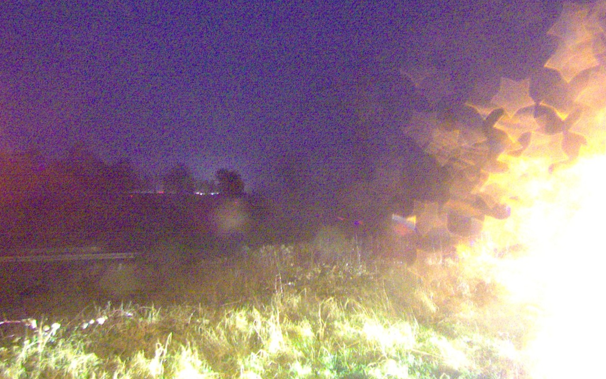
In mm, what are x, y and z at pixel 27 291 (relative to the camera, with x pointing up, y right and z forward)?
(-6437, -18227, 29771)

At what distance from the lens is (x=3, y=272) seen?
83.4 feet

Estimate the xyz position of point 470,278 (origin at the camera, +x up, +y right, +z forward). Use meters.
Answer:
(-1.34, 2.60, 7.54)

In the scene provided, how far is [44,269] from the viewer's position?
2640 centimetres

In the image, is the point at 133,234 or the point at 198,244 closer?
the point at 198,244

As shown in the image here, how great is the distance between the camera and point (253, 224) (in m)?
76.1

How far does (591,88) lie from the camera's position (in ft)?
258

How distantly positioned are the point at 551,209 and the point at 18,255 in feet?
104

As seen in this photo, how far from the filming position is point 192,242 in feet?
152

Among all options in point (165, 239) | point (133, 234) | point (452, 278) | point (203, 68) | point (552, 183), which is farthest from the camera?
point (133, 234)

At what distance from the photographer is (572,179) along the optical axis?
26.9 meters

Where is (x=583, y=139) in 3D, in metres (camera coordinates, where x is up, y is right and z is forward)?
(2.86, 16.67, 29.40)

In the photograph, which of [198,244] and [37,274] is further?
[198,244]

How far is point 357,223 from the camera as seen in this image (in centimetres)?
8023

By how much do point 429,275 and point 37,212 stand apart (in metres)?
81.6

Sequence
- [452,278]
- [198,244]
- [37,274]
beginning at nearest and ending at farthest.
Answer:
1. [452,278]
2. [37,274]
3. [198,244]

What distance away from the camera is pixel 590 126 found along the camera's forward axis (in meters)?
29.2

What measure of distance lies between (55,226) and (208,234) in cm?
3329

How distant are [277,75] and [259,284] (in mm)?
9295

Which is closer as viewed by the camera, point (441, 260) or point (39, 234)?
point (441, 260)

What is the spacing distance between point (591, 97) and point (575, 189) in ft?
202

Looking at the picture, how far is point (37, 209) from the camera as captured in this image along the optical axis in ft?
250

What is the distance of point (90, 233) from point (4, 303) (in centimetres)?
4216
